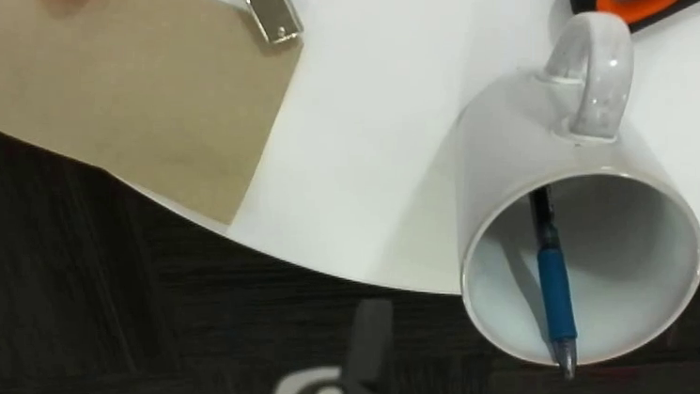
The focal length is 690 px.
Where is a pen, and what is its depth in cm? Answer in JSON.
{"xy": [550, 260], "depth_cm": 26.7}
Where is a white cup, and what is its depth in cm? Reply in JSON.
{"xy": [537, 136], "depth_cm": 25.2}
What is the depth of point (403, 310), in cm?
133.0
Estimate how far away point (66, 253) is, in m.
1.212
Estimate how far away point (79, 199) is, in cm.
115.8
